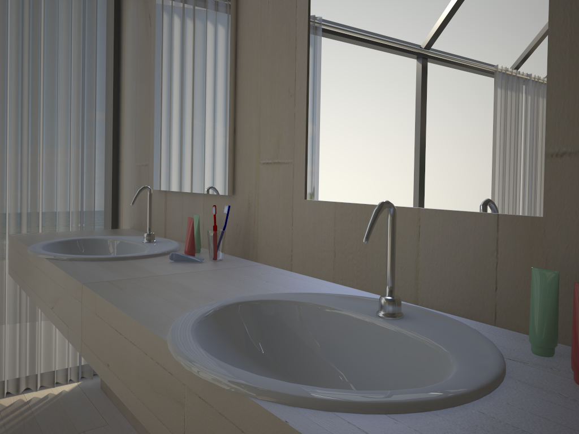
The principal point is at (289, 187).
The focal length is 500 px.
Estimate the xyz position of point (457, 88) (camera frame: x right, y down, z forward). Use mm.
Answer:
(332, -195, 992)

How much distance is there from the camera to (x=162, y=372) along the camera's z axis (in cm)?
82

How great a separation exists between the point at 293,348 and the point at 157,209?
4.46 feet

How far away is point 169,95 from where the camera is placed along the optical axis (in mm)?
2054

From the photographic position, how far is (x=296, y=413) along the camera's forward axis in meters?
0.56

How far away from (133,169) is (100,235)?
42 centimetres

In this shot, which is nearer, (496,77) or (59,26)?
(496,77)

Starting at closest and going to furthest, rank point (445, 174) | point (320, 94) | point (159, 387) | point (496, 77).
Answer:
1. point (159, 387)
2. point (496, 77)
3. point (445, 174)
4. point (320, 94)

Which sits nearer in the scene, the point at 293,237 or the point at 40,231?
the point at 293,237

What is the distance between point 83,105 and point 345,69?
1.66 metres

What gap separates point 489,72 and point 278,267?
81 cm

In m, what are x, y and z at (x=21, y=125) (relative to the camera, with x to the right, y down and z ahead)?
(-1.21, -0.28, 2.26)

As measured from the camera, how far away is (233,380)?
63cm

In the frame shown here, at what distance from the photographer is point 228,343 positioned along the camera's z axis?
3.14ft

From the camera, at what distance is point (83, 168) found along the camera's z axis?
2.47m

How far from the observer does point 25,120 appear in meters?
2.30

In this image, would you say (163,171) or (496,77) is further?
(163,171)

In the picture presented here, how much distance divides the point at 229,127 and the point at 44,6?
1.33 meters

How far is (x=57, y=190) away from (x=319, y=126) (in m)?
1.57

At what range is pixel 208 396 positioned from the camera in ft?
2.26

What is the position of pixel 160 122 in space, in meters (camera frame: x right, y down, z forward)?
(-0.55, -0.27, 2.13)

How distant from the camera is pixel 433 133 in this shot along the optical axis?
3.41 ft

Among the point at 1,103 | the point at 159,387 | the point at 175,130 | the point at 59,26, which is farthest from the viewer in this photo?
the point at 59,26
